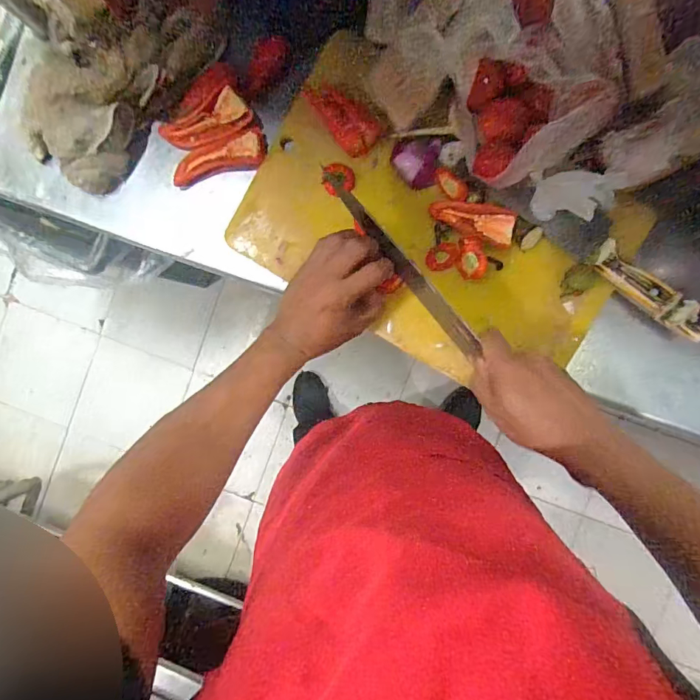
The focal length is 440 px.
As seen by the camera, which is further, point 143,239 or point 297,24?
point 143,239

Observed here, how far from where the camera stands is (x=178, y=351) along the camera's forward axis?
4.500 feet

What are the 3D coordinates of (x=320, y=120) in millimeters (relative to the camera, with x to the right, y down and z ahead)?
(-28, -219, 419)

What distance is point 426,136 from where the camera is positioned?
402 mm

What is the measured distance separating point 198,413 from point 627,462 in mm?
327

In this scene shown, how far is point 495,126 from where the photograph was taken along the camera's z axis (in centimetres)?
39.3

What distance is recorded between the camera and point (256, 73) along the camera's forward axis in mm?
416

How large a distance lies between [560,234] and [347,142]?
21.7cm

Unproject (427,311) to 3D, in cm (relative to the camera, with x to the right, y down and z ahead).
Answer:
(7.4, -3.6, 42.0)

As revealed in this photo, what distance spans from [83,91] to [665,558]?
0.607m

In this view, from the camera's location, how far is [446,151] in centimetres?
40.4

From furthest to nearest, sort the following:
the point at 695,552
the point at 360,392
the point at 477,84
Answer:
1. the point at 360,392
2. the point at 477,84
3. the point at 695,552

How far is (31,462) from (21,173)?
3.690ft

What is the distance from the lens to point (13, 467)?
1261 millimetres

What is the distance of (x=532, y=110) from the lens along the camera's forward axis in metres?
0.387

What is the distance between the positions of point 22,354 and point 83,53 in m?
1.156

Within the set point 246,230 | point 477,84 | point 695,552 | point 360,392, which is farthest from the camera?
point 360,392

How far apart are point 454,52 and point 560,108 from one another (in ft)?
0.329

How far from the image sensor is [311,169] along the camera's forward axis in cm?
42.4

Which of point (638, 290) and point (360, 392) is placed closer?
point (638, 290)

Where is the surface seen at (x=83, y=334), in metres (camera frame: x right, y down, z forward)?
(-0.737, -0.044, 1.214)

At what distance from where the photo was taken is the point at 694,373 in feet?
1.502

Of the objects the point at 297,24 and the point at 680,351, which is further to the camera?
the point at 680,351
